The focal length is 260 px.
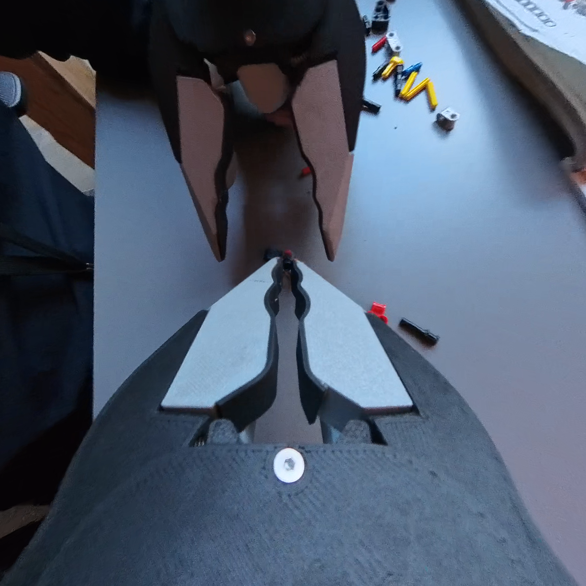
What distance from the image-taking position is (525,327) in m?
0.16

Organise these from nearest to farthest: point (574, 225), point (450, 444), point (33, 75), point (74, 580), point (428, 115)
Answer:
point (74, 580), point (450, 444), point (574, 225), point (428, 115), point (33, 75)

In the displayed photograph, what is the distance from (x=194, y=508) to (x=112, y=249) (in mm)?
239

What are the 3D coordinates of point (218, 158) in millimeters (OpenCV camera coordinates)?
(-42, -75, 141)

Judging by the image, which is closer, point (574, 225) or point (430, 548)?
point (430, 548)

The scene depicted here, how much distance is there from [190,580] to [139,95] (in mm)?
355

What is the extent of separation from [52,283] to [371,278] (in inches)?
10.25

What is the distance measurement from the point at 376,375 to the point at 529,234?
18.0 centimetres

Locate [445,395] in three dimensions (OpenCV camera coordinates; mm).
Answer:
(39, 27, 69)

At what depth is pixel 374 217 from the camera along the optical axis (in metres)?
0.19

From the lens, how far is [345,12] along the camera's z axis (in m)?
0.11

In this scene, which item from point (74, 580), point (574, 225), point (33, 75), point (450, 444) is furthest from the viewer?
point (33, 75)

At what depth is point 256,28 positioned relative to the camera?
0.11 meters

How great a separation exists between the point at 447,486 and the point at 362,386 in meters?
0.03

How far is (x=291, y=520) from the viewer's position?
0.144ft

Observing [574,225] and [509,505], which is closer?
[509,505]

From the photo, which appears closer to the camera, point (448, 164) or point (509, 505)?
point (509, 505)

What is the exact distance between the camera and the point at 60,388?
0.21m

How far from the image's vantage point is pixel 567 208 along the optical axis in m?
0.17

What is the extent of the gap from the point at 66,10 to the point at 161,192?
0.16 metres

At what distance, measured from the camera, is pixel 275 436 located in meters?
0.17

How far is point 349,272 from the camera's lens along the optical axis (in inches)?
7.40

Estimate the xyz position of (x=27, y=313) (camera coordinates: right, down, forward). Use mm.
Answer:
(-207, 15, 198)
